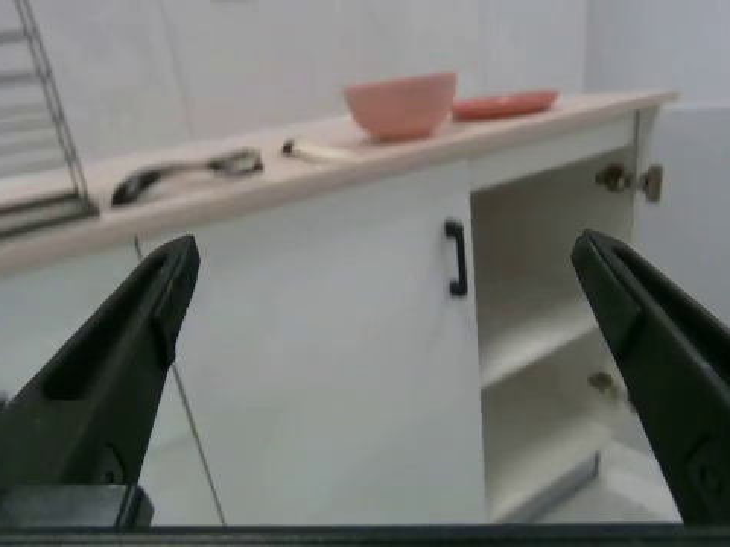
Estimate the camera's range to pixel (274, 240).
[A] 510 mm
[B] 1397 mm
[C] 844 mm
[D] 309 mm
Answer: A
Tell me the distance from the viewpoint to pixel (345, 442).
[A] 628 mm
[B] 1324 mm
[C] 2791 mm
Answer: A
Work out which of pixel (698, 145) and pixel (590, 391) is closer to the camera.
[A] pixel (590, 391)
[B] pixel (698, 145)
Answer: B
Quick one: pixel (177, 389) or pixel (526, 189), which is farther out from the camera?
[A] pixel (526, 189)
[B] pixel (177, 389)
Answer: A
